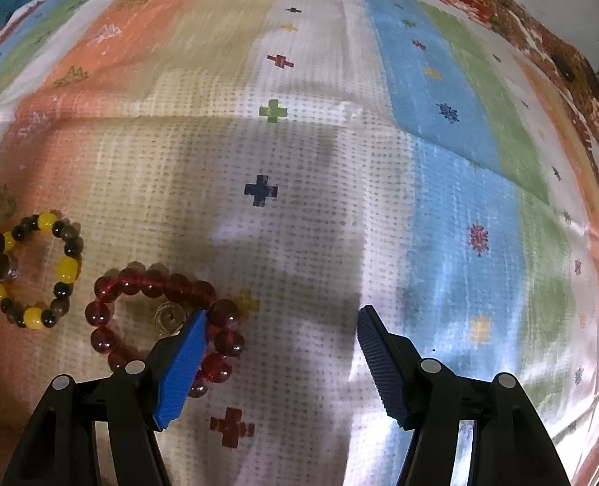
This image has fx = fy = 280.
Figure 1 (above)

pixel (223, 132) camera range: 143 mm
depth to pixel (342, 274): 131 mm
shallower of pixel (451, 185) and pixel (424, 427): Pixel (424, 427)
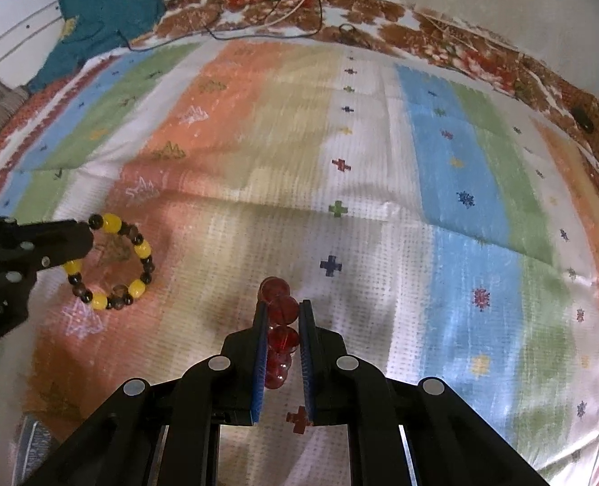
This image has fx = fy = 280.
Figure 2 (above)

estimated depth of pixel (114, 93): 348 mm
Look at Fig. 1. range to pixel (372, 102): 173 mm
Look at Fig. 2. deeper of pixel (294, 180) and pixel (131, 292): Pixel (294, 180)
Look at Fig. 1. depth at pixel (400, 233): 142 mm
